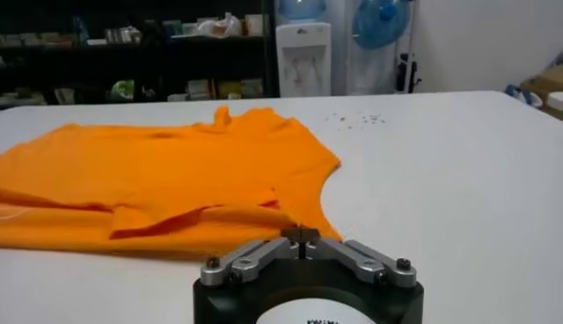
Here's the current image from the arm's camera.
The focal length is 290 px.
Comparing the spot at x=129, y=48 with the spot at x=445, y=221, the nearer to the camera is the spot at x=445, y=221.
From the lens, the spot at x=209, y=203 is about 0.304 m away.
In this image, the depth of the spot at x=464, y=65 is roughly 1.875 m.
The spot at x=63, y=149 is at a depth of 0.473 m.
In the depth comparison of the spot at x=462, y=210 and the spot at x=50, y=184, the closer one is the spot at x=462, y=210.
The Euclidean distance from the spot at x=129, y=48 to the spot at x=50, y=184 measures 1.876 m.
